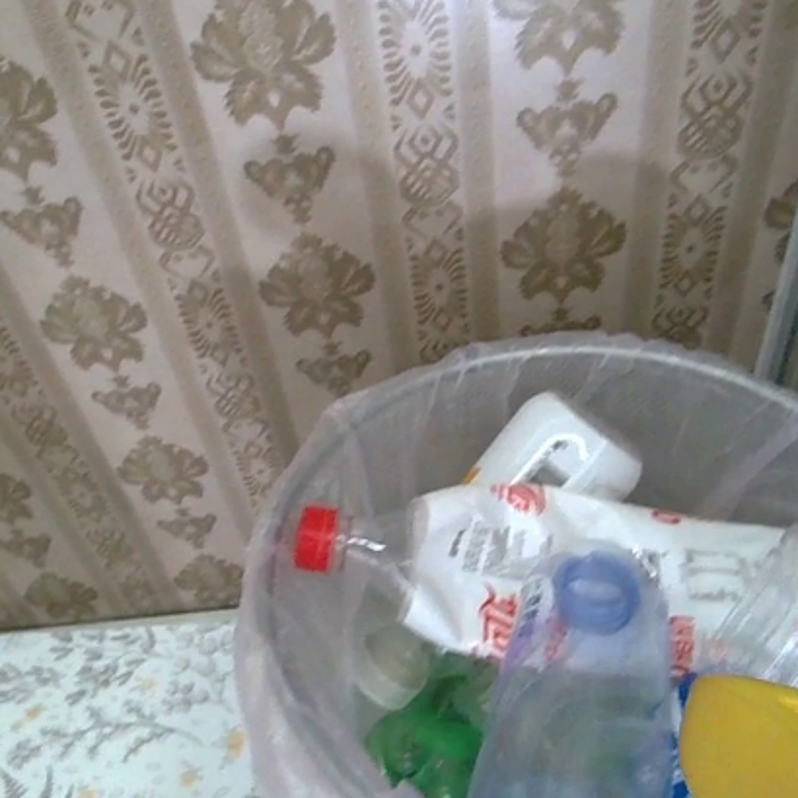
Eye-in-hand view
Prompt: Does the left half of the photo contain less or more of the bin @ (732, 448) than the right half?
Response: Less

Prompt: If the two vertical halves of the frame changed places, would the part of the bin @ (732, 448) be found to the left of the centre line?
Response: Yes

Prompt: Dragging the blue cap @ (594, 584) to the right in the image: toward the centre or away from the centre?
Response: Away from the centre

Prompt: Would the blue cap @ (594, 584) be on the right or left hand side of a person facing the camera head-on?
Response: Left

